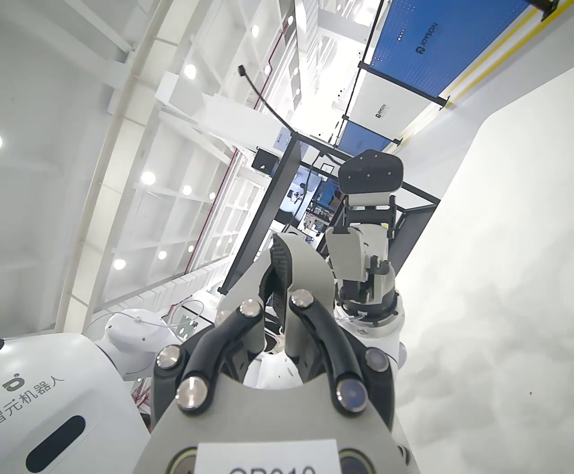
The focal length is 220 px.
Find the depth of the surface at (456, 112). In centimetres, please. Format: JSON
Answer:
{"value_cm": 188.4}
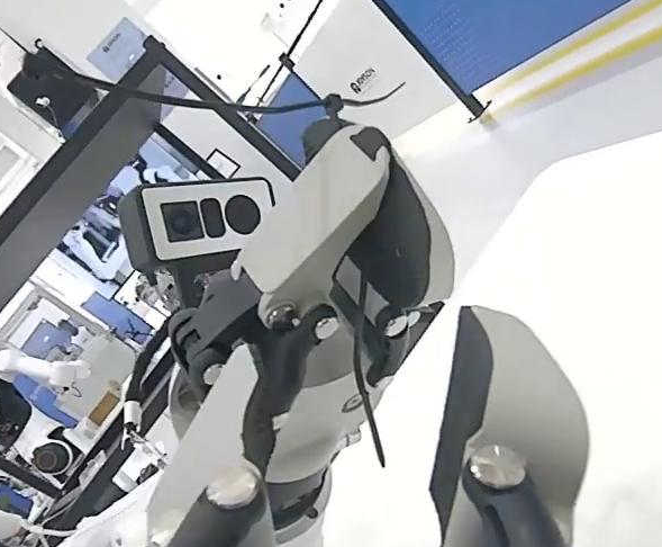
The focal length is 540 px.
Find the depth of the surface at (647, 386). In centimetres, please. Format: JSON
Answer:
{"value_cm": 30.7}
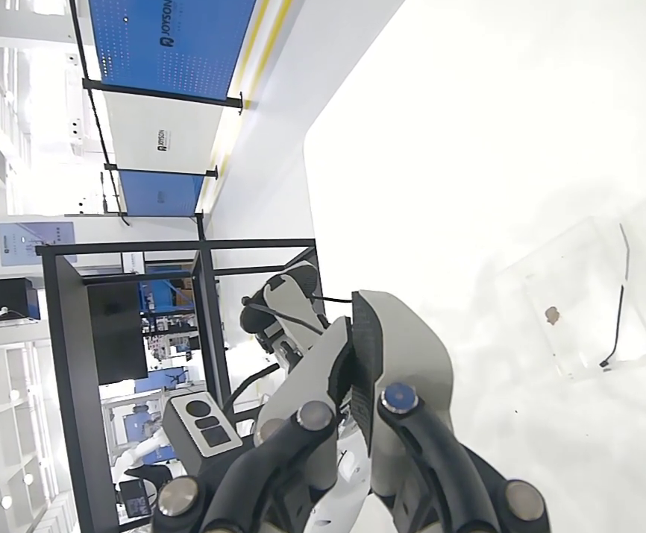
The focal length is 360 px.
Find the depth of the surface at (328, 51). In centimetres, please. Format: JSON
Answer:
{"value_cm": 185.7}
